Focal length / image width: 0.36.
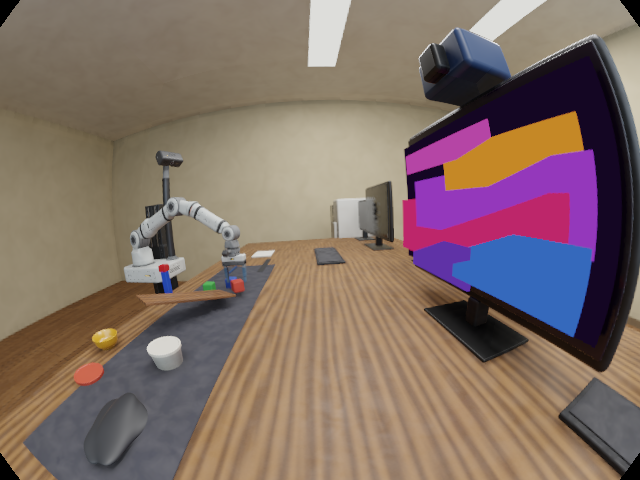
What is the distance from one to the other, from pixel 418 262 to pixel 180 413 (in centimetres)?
93.8

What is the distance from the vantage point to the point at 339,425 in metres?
0.329

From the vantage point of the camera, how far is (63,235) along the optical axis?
7.085 ft

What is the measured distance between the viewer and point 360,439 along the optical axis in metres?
0.291

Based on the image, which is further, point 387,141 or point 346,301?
point 387,141

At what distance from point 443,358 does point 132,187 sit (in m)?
5.272

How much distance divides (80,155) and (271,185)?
12.860 feet

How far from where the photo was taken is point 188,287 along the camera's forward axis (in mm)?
1168

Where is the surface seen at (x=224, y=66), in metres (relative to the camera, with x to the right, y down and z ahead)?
(-1.218, -2.212, 2.193)

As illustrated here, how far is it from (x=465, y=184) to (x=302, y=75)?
313.6 centimetres

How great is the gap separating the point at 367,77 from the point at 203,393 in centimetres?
376.6

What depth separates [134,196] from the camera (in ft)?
11.604

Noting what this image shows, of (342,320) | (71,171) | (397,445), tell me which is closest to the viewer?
(397,445)

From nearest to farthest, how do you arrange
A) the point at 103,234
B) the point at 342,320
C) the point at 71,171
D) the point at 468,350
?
the point at 468,350 < the point at 342,320 < the point at 71,171 < the point at 103,234

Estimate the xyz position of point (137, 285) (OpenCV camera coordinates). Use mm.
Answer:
(-3542, 883, 3456)

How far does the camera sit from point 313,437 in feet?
0.994

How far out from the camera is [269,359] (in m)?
0.555

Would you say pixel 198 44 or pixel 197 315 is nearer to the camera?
pixel 197 315

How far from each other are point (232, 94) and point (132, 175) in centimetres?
265.0

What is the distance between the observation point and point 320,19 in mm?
1554

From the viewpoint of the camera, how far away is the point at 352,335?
0.664m

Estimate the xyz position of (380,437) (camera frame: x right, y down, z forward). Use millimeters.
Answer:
(105, 343, 289)
